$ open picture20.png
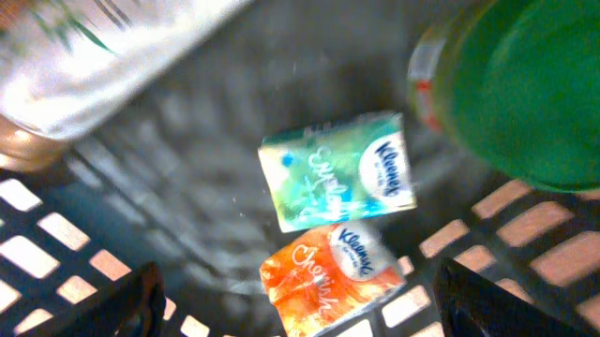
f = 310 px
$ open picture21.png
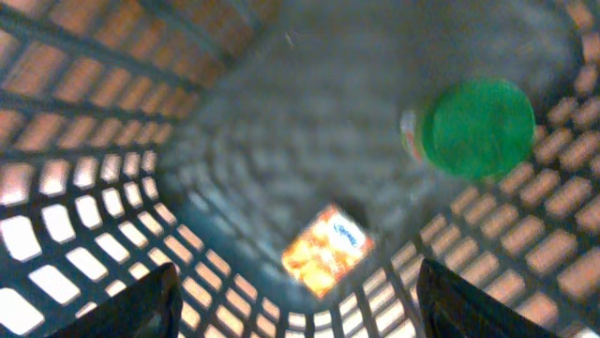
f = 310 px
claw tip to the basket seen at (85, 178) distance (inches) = 7.5
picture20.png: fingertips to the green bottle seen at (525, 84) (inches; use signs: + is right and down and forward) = [2.5, -2.2, 0.6]
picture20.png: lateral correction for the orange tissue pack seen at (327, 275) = right
